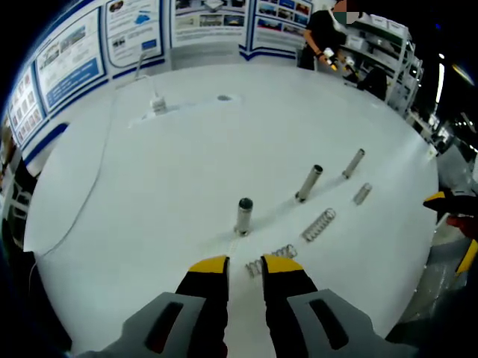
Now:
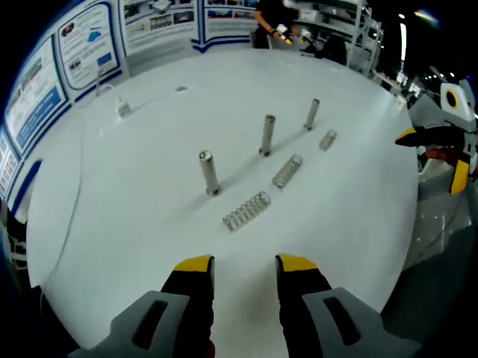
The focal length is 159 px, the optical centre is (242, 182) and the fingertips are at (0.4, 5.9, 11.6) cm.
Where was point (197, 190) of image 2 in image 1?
[224, 225]
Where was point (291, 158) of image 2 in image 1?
[325, 211]
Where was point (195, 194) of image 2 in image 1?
[221, 228]
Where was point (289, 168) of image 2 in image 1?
[321, 221]
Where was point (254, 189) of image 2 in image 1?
[282, 239]
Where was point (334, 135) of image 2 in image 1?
[370, 188]
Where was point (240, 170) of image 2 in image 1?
[272, 212]
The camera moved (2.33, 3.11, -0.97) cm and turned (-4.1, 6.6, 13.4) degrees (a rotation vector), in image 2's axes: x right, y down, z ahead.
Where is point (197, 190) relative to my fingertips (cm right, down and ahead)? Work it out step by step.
Same point in image 1: (224, 225)
Lens distortion: small
Without the rotation = (224, 225) rotated by (4.1, -6.6, -13.4) degrees = (215, 219)
Shift in y = 219 - 190 = 29 px
Pixels from centre = 219 - 182 = 37 px
Depth = (focal length * move down - pixels from centre * move ahead) / shift = (159 * 3.11 - 37 * (-0.97)) / 29 = (494.49 - (-35.89)) / 29 = 530.38 / 29 = 18.3 cm
Right of the camera = (x - centre x) * depth / focal length = (197 - 242) * 18.3 / 159 = -5.2 cm
Down from the camera = (y - centre y) * depth / focal length = (190 - 182) * 18.3 / 159 = 0.9 cm
Offset = (right, down, depth) - fingertips = (-5.2, 0.9, 18.3) - (0.4, 5.9, 11.6) = (-5.6, -5.0, 6.7) cm
Would closing now pinch that exact spot? no
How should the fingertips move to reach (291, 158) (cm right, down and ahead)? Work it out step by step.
Same point in image 1: (325, 211)
Lens distortion: too large to triangulate
Depth by eye ≈ 19.8 cm
Right of the camera ≈ 6.5 cm
Down from the camera ≈ -3.1 cm
Offset = (right, down, depth) - fingertips = (6.5, -3.1, 19.8) - (0.4, 5.9, 11.6) = (6.1, -9.0, 8.2) cm
Would closing now pinch that exact spot? no
